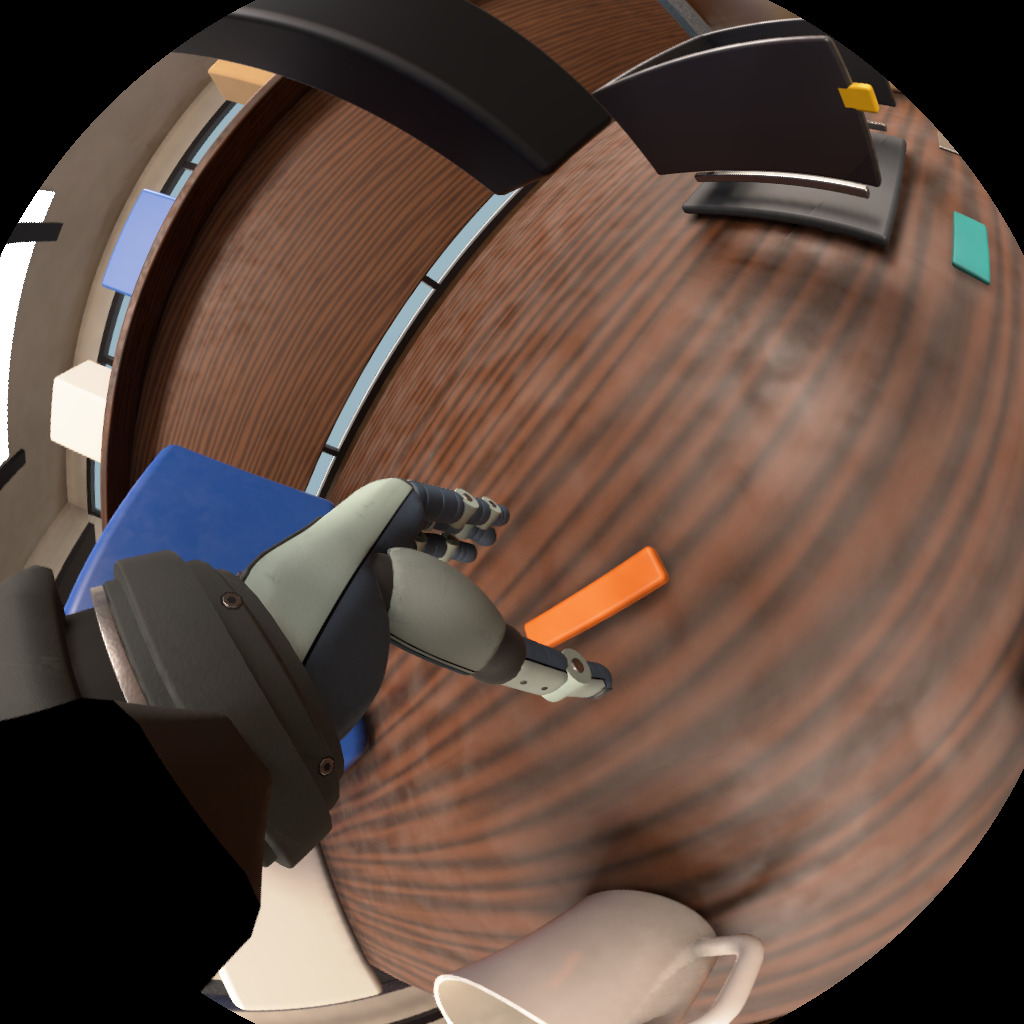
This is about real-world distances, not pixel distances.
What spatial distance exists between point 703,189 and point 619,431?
254 millimetres

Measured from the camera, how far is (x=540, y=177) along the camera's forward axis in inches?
2.65

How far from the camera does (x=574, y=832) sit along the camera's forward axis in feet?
0.434

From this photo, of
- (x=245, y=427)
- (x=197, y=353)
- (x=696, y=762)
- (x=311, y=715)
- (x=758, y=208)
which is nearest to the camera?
(x=311, y=715)

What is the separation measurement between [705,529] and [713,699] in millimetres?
79

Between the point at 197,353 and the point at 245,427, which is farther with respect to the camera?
the point at 245,427

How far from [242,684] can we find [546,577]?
0.188 m

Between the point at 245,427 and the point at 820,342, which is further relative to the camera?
the point at 245,427

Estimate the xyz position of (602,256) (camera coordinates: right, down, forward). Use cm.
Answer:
(8.9, -25.1, 26.6)

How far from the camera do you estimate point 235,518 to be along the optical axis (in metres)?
0.390

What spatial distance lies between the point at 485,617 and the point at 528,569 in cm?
13.9

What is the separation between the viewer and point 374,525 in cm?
8.5

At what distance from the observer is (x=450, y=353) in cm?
44.2

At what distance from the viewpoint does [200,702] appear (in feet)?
0.080

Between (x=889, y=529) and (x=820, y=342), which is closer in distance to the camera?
(x=889, y=529)

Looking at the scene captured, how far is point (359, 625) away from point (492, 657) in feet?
0.126

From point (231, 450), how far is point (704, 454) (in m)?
1.255

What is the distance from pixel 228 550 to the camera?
34.3cm

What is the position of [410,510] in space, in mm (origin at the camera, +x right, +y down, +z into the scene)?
(-31, 0, 103)

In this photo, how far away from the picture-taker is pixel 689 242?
192mm

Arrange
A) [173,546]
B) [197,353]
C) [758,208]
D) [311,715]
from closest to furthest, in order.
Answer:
[311,715], [758,208], [173,546], [197,353]

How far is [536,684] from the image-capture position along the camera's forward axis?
0.095 meters

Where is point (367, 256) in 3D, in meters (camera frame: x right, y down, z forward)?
(-0.412, -0.729, 0.736)
